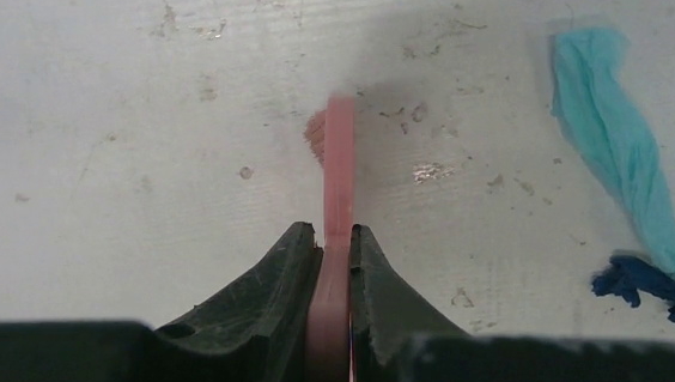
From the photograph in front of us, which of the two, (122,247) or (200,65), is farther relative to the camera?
(122,247)

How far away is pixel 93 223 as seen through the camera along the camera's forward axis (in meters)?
0.309

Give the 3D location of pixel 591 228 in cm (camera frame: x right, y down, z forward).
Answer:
(13.8, 2.0, 27.7)

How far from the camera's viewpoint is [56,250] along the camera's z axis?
0.318m

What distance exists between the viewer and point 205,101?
0.908 ft

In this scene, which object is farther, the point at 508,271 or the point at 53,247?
the point at 53,247

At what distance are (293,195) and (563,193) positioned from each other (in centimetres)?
14.5

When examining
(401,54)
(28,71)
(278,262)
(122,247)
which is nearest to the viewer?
(278,262)

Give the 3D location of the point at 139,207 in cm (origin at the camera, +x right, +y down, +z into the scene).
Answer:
(-11.4, 1.0, 30.2)

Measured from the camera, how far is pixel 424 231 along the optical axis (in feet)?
0.945

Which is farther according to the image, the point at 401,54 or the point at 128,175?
the point at 128,175

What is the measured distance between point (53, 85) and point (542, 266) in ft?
0.943

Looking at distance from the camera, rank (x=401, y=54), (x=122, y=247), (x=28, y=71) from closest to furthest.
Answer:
(x=401, y=54), (x=28, y=71), (x=122, y=247)

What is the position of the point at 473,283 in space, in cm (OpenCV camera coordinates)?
(7.8, 5.2, 29.5)

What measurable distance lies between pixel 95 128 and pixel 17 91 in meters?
0.047

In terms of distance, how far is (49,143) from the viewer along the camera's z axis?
29.5 centimetres

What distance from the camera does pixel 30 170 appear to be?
302 mm

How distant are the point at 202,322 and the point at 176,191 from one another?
0.230 metres

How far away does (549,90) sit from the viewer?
10.03 inches

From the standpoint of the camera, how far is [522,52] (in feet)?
0.822

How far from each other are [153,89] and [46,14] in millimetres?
67

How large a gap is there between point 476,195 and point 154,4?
19.5 cm

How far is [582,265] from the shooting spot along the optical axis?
284 mm
